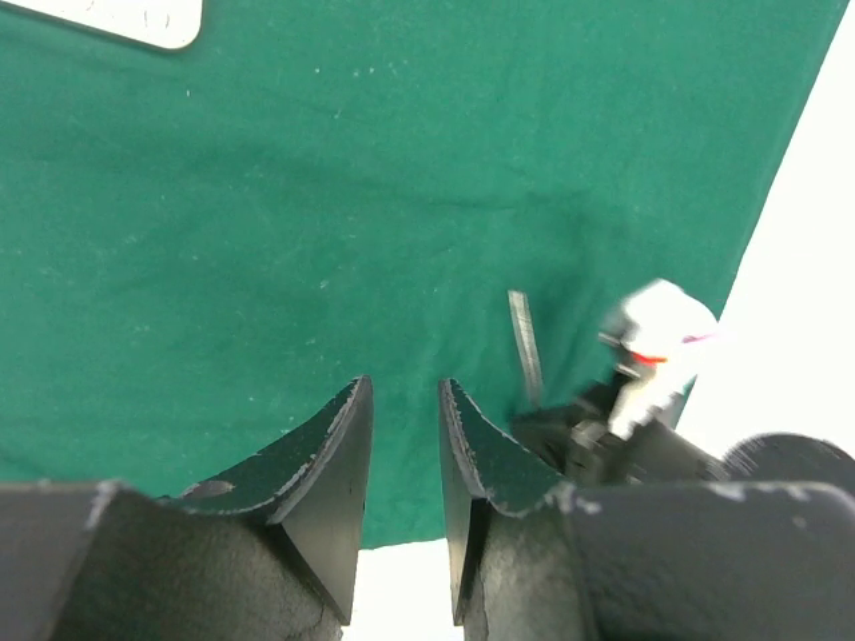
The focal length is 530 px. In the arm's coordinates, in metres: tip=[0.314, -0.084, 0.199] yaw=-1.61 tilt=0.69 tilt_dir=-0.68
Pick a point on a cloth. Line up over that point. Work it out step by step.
Cloth: at (277, 210)
Going straight down, the gripper lands at: (281, 258)
Offset right in the image ≈ 0.000 m
Offset up in the image ≈ 0.028 m
Image right, in the arm's axes = (cos(yaw), sin(yaw)) = (cos(-1.61), sin(-1.61)) = (-0.039, -0.999)
Image up, in the arm's axes = (-sin(yaw), cos(yaw)) = (0.999, -0.039)
Move = offset right * image right + offset up * image up = 0.000 * (-0.039, -0.999) + 0.028 * (0.999, -0.039) = (0.028, -0.001) m
Goal = tip + move = (0.314, -0.084) + (0.028, -0.001) = (0.342, -0.085) m
Length of the move = sqrt(0.028^2 + (-0.001)^2) = 0.028 m
Lined up before moving (within 0.02 m)? 0.028 >= 0.02, so no
